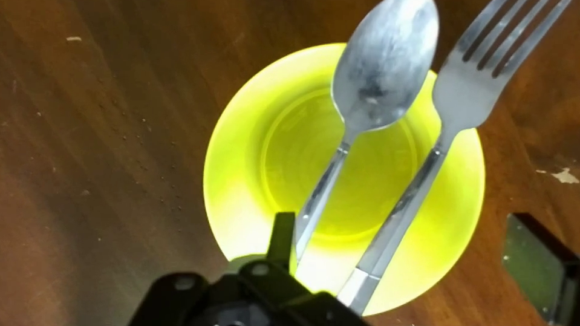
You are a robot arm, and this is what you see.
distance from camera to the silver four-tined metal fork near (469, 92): 174 millimetres
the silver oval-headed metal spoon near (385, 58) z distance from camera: 163 millimetres
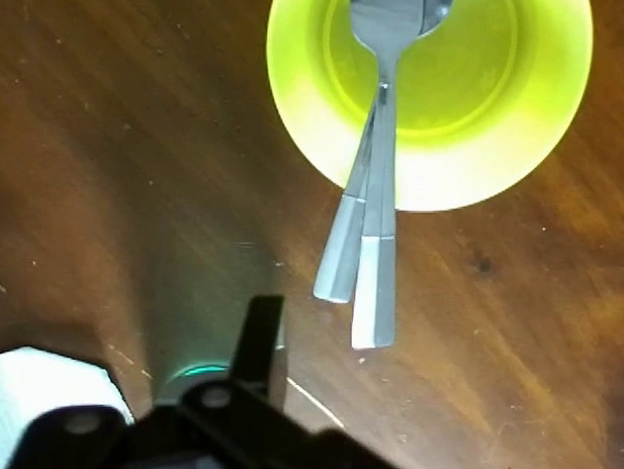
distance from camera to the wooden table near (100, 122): 341 millimetres
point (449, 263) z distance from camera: 355 millimetres
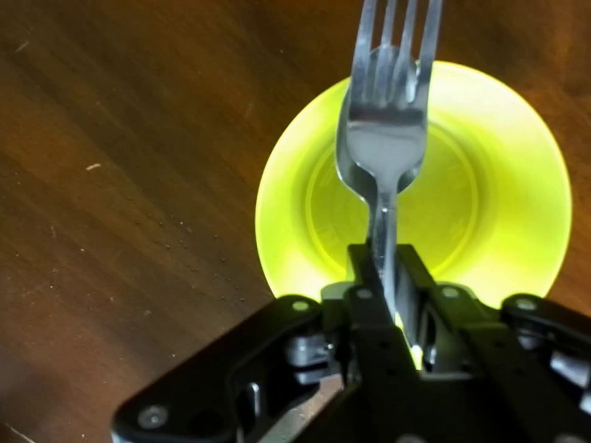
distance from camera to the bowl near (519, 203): 194 millimetres
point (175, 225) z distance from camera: 226 millimetres
